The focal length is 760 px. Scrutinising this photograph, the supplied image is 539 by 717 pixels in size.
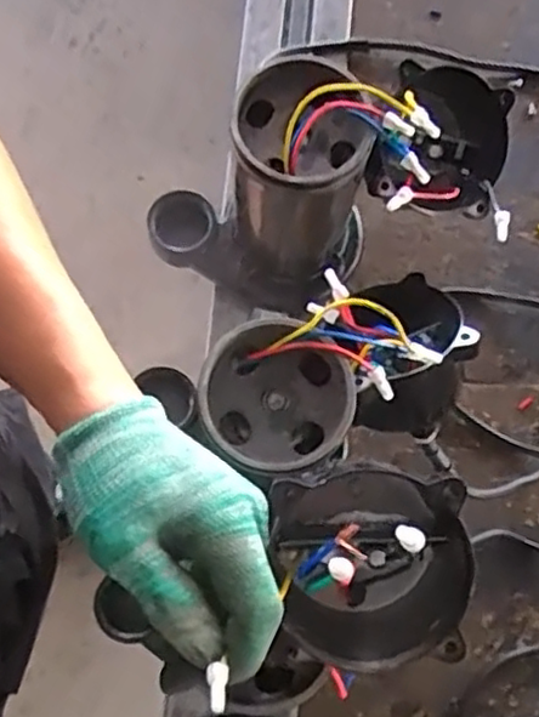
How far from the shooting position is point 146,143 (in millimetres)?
1466

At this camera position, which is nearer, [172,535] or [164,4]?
[172,535]

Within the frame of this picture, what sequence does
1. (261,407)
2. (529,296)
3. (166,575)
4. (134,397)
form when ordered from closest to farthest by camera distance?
(166,575) → (134,397) → (261,407) → (529,296)

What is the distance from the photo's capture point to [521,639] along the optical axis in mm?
580

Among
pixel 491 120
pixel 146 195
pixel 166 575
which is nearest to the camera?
pixel 166 575

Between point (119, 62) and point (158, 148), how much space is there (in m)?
0.169

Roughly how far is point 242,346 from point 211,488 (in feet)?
0.435

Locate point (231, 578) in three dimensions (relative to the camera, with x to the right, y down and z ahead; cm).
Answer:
(-1.7, 9.5, 32.4)

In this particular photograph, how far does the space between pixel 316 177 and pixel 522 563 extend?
343mm

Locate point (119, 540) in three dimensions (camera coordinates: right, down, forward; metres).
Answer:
(-0.065, 0.079, 0.327)

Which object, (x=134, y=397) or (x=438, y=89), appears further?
(x=438, y=89)

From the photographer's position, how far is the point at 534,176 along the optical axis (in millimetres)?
700

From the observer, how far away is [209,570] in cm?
32.7

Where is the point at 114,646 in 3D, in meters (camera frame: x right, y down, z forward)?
(-0.260, 0.483, 1.260)

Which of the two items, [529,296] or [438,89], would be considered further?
[529,296]

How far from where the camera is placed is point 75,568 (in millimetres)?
1310

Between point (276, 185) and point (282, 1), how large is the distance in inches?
12.93

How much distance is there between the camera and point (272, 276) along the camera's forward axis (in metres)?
0.628

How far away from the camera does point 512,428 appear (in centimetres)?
62.7

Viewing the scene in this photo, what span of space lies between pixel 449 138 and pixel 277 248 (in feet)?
0.502

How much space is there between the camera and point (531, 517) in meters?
0.608

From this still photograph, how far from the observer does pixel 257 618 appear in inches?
12.68

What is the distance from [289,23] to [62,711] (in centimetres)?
110.6
